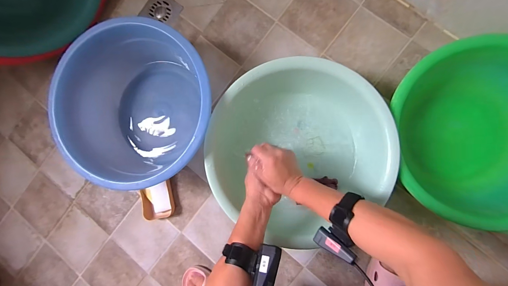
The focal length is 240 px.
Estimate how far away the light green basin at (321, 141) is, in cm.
55.5
